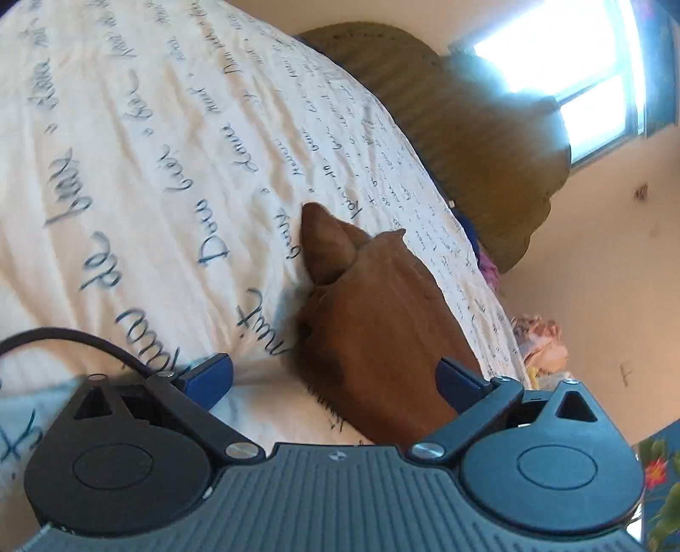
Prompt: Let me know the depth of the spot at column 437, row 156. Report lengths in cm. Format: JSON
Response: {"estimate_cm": 126.8}

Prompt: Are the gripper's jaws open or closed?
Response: Open

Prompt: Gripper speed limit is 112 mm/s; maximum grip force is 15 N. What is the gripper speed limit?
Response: 112 mm/s

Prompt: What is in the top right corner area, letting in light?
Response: It is a bright window.

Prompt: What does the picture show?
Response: A gripper is held over a bed with a white cover printed with handwriting-like words, with a brown cloth-like item lying on it and a bright window behind.

